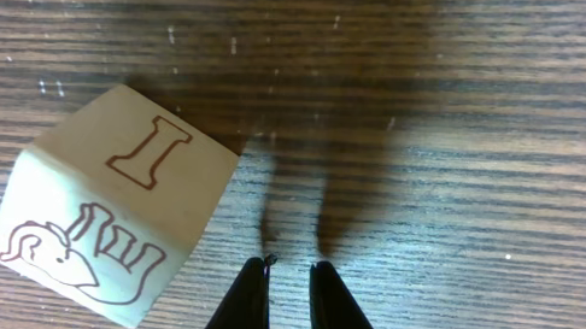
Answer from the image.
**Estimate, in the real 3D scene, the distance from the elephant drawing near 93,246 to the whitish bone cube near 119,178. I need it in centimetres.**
Approximately 1.2 centimetres.

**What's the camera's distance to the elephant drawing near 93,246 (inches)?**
Approximately 2.6 inches.

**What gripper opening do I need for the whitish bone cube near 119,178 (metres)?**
Approximately 0.030 metres.

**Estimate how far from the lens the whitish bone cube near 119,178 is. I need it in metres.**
Approximately 0.065 metres.

